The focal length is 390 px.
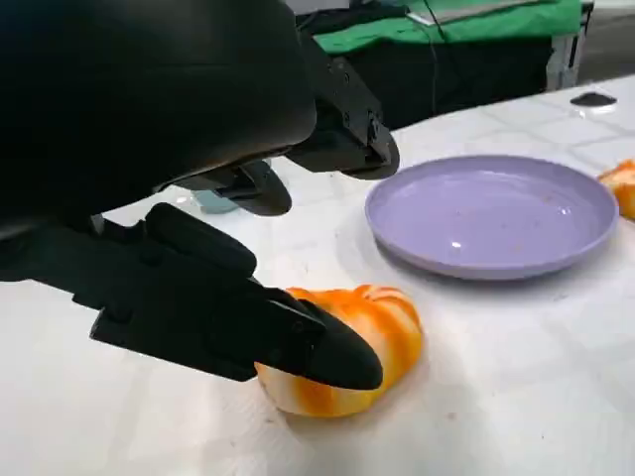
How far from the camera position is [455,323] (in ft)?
0.855

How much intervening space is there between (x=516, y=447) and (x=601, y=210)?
0.212 meters

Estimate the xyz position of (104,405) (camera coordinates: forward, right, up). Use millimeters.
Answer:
(246, -139, -106)

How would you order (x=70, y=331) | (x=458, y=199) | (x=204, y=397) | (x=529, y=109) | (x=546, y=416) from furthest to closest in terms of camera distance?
(x=529, y=109) > (x=458, y=199) > (x=70, y=331) > (x=204, y=397) > (x=546, y=416)

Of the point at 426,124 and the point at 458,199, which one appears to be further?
the point at 426,124

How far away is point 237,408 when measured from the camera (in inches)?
9.08

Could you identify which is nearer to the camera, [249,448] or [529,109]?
[249,448]

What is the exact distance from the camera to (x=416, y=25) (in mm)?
910

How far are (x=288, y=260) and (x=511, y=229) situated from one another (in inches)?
7.73

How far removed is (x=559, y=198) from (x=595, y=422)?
22.2 centimetres

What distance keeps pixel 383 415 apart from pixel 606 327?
0.149 m

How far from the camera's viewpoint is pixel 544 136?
50.8 centimetres

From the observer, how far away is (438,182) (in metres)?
0.413

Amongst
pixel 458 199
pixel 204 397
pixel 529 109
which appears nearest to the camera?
pixel 204 397

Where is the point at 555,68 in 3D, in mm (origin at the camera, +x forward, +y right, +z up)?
(924, 556, 410)

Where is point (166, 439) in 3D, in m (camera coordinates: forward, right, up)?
(0.219, -0.089, -0.114)

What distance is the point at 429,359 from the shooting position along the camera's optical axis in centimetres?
24.0

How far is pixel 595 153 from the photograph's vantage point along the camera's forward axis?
0.444 metres

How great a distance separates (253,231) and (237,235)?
17 millimetres

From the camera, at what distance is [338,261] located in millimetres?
342

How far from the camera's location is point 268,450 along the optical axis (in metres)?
0.205

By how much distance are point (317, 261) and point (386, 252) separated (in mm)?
60
